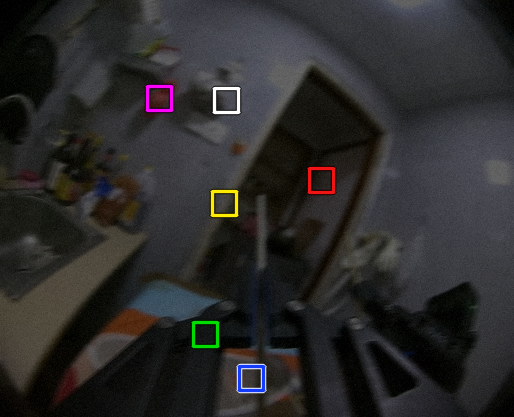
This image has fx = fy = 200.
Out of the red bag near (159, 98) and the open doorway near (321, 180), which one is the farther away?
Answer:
the open doorway
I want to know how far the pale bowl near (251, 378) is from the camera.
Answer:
around 0.175 meters
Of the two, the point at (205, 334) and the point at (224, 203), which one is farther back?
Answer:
the point at (224, 203)
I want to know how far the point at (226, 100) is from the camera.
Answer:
around 0.747 meters
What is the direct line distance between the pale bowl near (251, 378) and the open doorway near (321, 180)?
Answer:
around 1.958 meters
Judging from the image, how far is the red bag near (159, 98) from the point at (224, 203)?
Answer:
around 0.525 meters
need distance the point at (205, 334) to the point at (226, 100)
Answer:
around 0.886 meters
